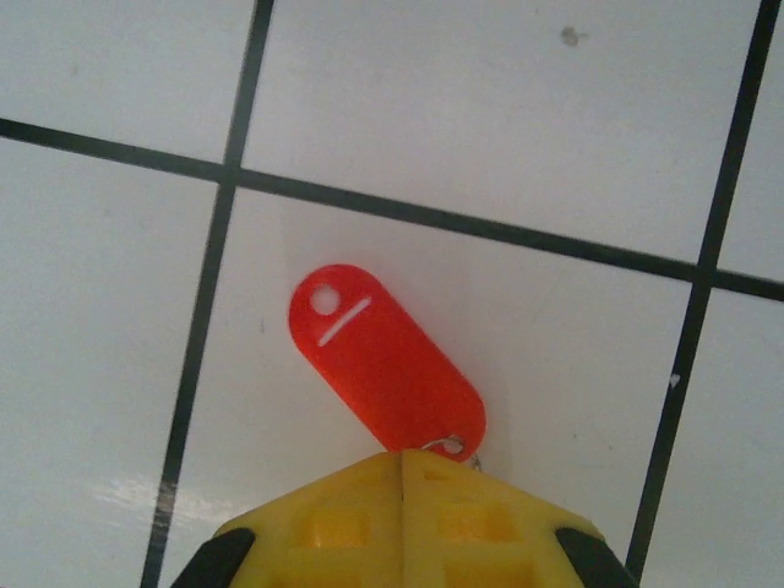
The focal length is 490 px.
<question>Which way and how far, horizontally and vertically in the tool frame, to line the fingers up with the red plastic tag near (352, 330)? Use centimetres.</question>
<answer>left: 1.0 cm and up: 2.3 cm</answer>
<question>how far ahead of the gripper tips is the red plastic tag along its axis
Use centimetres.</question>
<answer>1.7 cm</answer>
